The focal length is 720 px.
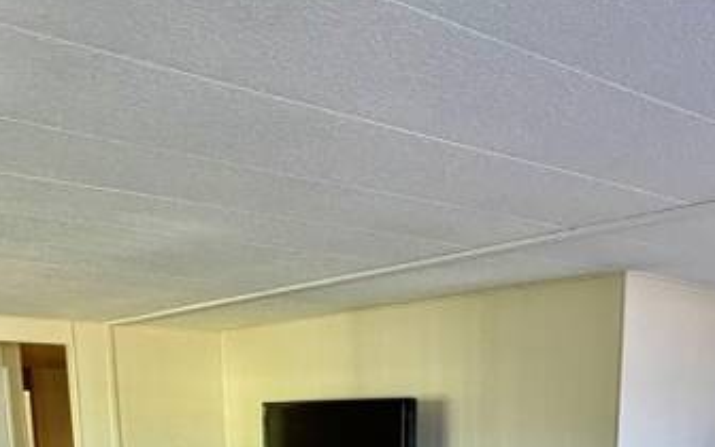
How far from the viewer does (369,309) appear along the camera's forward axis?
5.71m

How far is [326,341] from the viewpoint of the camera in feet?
20.1

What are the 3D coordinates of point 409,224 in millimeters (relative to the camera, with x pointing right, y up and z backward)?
(242, -19, -3153)

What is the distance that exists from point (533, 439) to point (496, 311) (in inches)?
34.3

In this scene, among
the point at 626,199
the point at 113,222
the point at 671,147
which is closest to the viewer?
the point at 671,147

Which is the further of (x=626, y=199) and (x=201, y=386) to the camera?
(x=201, y=386)

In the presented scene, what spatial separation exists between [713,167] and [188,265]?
2913mm

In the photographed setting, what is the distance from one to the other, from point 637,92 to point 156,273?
340cm

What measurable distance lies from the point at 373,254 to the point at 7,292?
9.76 ft

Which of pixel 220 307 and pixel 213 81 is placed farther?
pixel 220 307

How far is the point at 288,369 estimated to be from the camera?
6.57 m

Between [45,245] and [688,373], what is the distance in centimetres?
363

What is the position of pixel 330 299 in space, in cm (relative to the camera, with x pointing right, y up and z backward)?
(-16, -57, -528)

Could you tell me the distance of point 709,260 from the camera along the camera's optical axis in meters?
3.59

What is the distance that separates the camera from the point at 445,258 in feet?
12.4

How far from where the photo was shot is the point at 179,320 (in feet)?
21.9

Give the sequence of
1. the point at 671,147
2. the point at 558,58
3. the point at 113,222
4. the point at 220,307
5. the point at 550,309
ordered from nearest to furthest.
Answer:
the point at 558,58 < the point at 671,147 < the point at 113,222 < the point at 550,309 < the point at 220,307

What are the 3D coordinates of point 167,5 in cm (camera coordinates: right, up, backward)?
(-35, 40, -155)

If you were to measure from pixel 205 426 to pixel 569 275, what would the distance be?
449 cm

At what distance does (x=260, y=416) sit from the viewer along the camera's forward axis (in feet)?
22.6

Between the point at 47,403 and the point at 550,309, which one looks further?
the point at 47,403

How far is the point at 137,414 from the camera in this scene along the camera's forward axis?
6.90 meters

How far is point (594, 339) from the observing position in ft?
13.2
